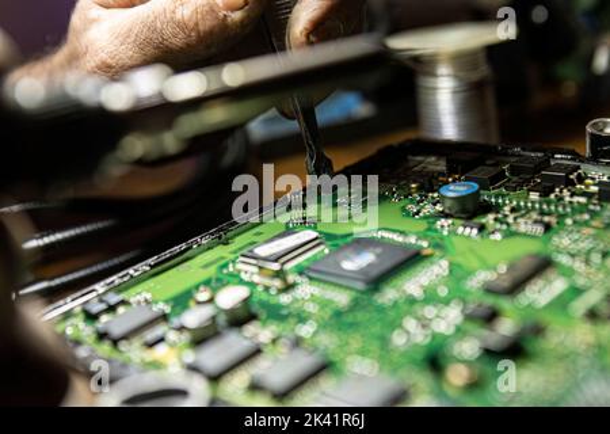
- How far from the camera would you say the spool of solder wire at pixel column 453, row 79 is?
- 47.0 cm
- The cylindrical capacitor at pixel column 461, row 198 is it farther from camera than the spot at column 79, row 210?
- no
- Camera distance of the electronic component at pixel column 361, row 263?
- 30.0 cm
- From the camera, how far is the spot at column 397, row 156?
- 38.0 cm
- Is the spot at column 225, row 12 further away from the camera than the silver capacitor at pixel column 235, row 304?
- yes
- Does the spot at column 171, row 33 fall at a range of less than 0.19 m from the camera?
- no
